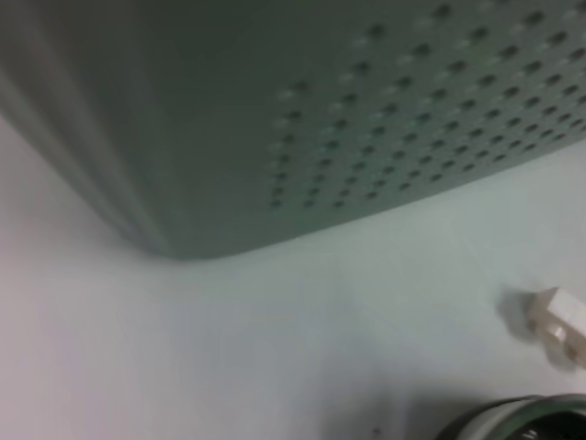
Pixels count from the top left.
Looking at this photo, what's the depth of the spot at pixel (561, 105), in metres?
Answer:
0.157 m from the camera.
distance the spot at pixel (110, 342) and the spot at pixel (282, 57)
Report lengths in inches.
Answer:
Roughly 5.4 in.
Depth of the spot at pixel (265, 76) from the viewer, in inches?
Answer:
3.7 in.
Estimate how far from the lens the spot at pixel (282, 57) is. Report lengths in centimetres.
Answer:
Estimated at 8.9 cm.
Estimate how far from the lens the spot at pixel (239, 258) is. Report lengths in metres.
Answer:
Approximately 0.208 m.
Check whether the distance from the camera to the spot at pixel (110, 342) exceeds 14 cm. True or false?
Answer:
True.
